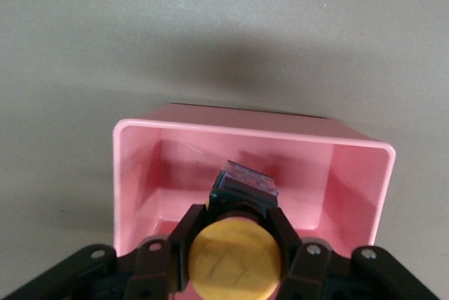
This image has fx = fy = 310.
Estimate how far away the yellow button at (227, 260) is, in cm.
12.8
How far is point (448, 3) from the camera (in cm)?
22.5
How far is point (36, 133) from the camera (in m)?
0.22
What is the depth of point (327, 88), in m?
0.23
